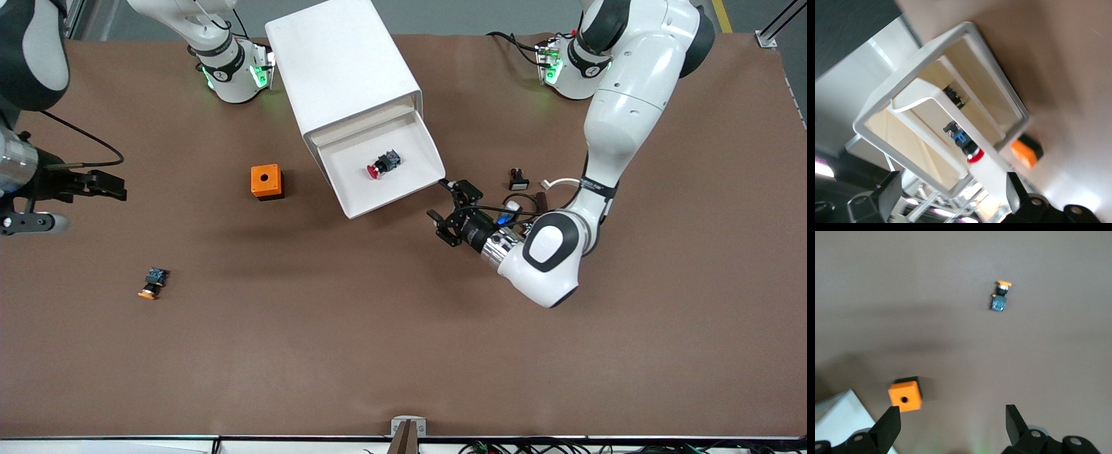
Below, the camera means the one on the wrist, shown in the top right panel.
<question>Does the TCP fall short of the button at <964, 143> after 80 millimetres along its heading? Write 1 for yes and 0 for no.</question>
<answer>1</answer>
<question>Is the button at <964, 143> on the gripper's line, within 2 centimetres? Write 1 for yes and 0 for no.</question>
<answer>1</answer>
